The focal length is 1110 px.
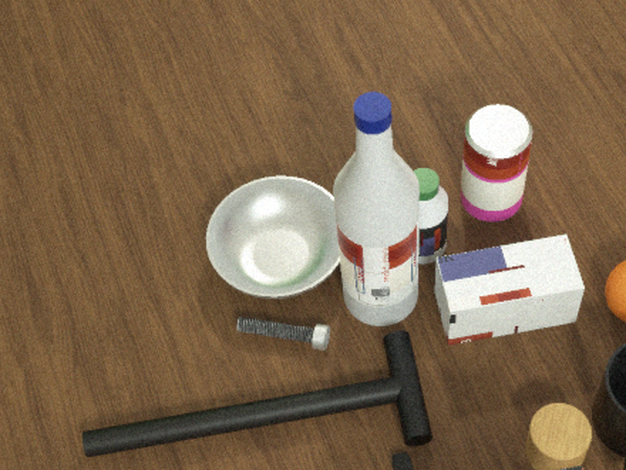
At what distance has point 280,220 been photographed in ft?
3.880

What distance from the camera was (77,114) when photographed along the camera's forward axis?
1287mm

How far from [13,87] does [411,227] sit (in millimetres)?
574

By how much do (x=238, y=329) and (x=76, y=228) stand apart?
22.8 cm

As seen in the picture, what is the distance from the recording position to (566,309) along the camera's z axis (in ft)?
3.514

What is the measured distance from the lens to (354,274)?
1040 mm

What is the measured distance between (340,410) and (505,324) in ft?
0.597

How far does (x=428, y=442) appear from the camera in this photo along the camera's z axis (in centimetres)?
103.7

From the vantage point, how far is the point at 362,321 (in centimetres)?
111.5

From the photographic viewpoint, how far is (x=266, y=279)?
1.146 meters

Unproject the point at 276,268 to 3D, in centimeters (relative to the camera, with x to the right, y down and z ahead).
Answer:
(-3.8, 3.5, 115.2)

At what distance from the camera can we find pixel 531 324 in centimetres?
108.4

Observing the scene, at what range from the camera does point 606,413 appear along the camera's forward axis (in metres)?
0.987

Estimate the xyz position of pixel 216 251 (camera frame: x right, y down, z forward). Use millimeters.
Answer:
(-98, 17, 1143)

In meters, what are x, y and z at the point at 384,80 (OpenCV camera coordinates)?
(0.083, -0.178, 1.281)
